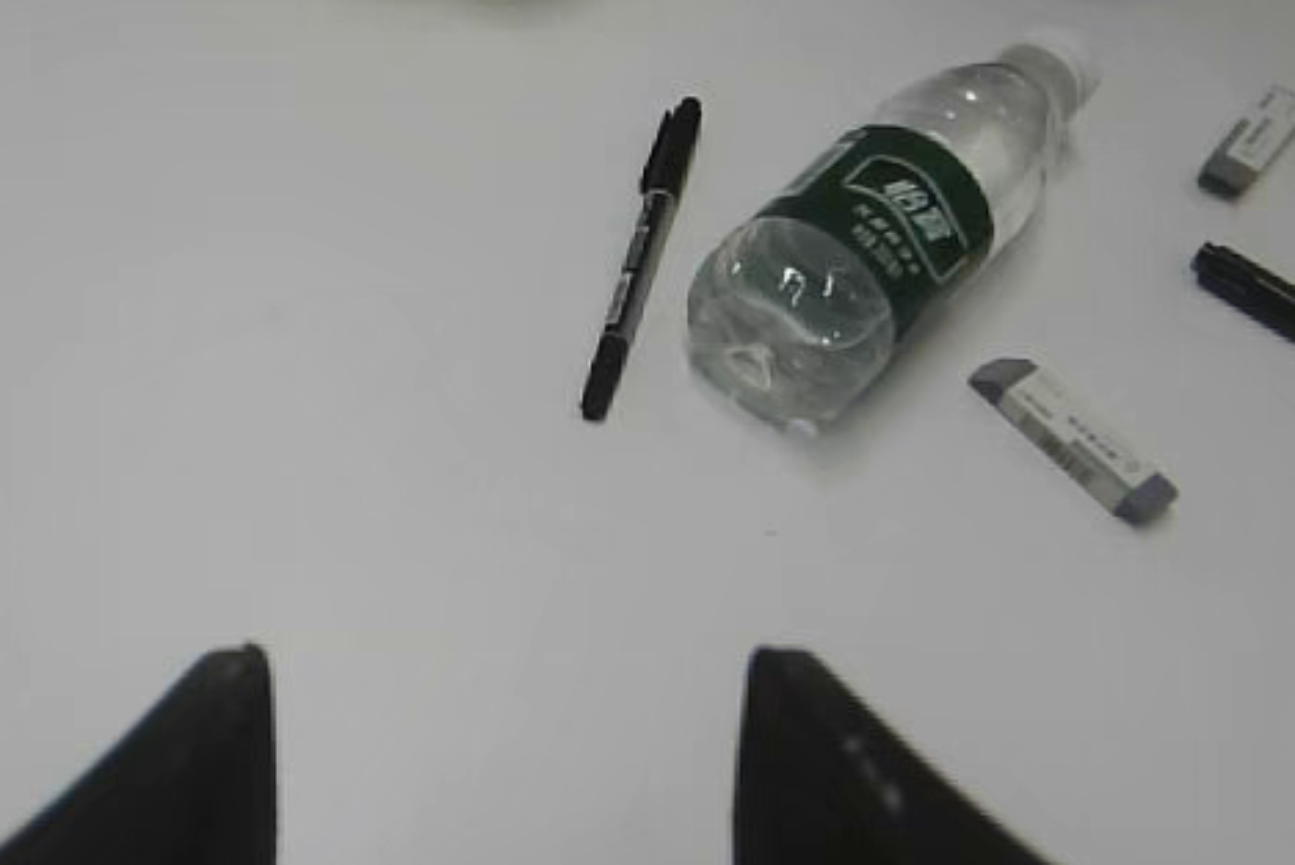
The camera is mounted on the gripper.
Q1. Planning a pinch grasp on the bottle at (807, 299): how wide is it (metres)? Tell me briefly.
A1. Side to side, the width of the bottle at (807, 299) is about 0.054 metres.

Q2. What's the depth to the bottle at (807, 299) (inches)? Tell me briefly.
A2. Seen from the camera, the bottle at (807, 299) lies at a depth of 15.0 inches.

